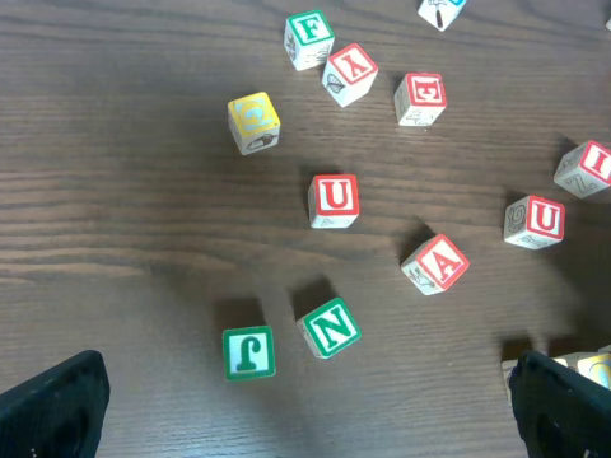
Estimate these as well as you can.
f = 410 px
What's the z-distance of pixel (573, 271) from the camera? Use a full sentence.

Pixel (573, 271) sits 33 centimeters from the camera.

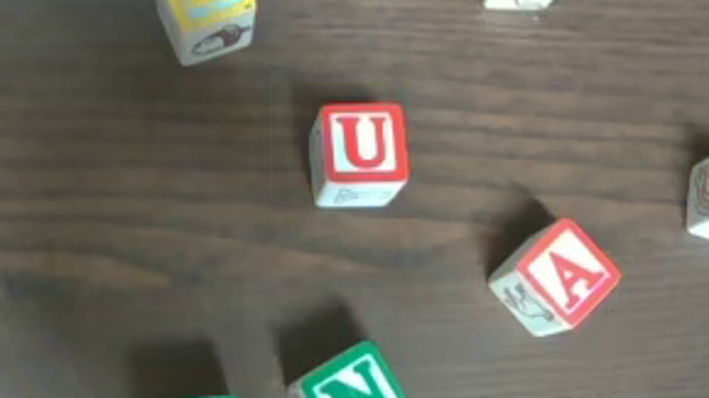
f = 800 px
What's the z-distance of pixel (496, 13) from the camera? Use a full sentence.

Pixel (496, 13) sits 35 centimeters from the camera.

